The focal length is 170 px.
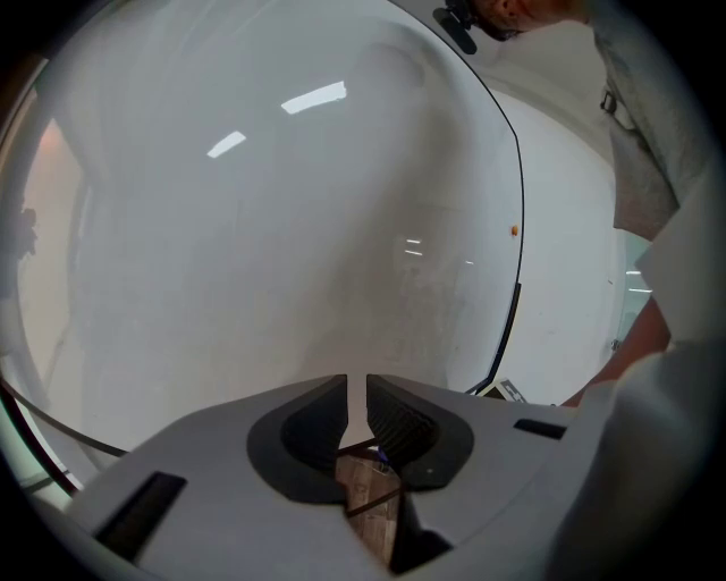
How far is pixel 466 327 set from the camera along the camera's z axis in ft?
0.921

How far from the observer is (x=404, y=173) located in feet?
0.515

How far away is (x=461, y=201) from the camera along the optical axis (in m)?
0.213

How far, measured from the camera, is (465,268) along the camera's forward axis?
0.242 m

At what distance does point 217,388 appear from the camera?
0.106 meters

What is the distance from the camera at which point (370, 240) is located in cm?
15.2

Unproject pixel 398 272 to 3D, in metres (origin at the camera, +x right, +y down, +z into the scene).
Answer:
(0.039, -0.018, 0.175)

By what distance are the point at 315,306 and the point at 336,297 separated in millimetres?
19

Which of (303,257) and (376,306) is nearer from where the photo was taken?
(303,257)

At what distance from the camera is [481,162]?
23.4cm

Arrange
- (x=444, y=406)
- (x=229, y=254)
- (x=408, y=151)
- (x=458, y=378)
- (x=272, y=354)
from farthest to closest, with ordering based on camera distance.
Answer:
(x=458, y=378)
(x=408, y=151)
(x=272, y=354)
(x=229, y=254)
(x=444, y=406)

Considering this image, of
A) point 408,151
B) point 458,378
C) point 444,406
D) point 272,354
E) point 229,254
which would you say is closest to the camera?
point 444,406

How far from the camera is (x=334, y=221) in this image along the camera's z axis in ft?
0.436

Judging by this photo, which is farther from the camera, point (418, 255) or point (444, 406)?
point (418, 255)

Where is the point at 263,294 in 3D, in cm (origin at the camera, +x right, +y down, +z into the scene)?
(-7.2, 0.3, 11.6)

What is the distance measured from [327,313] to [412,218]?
0.131m

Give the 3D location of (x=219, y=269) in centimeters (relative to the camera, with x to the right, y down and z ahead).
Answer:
(-9.8, -1.5, 9.8)

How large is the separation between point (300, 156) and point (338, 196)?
45 mm

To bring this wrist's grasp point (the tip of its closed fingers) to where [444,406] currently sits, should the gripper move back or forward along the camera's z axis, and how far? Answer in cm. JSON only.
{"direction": "back", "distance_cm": 5.0}

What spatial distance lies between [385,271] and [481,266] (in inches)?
8.73

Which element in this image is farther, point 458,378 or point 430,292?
point 458,378

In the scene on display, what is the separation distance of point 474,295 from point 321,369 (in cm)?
27.8

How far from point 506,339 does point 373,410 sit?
579 millimetres

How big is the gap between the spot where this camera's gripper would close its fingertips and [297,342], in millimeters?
67

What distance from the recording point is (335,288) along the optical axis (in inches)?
5.66

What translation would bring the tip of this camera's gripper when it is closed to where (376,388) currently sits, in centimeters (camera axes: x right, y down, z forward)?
(0.1, 0.4, -1.7)

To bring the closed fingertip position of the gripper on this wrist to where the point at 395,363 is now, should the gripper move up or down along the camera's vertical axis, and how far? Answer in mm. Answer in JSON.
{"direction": "down", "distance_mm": 37}
